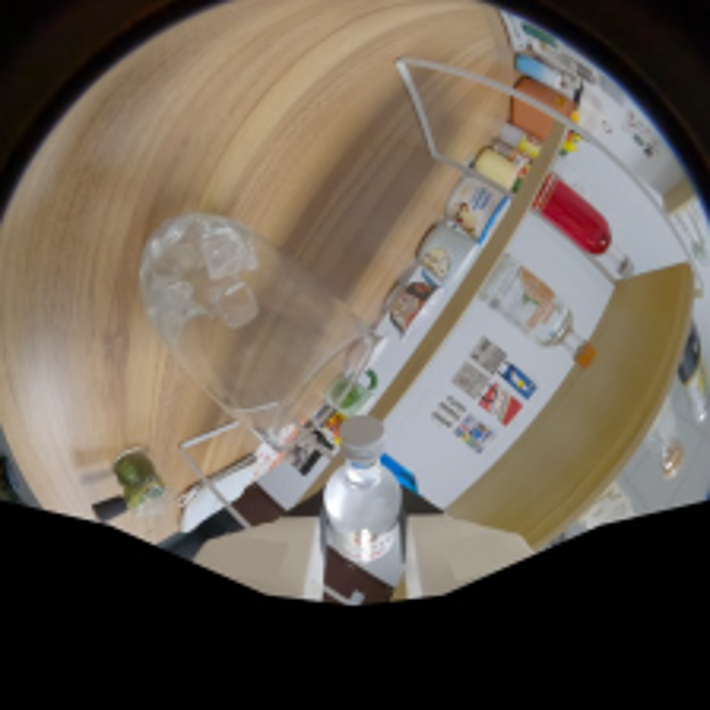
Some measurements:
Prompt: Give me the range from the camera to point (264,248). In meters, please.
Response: About 0.101 m.

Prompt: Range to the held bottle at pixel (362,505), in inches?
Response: Approximately 4.1 in.

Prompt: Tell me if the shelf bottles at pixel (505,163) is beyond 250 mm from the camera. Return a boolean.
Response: true

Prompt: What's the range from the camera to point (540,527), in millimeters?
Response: Somewhere near 146 mm.

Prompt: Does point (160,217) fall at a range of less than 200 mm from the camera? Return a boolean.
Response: true

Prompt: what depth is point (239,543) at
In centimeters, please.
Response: Maybe 7.0 cm.

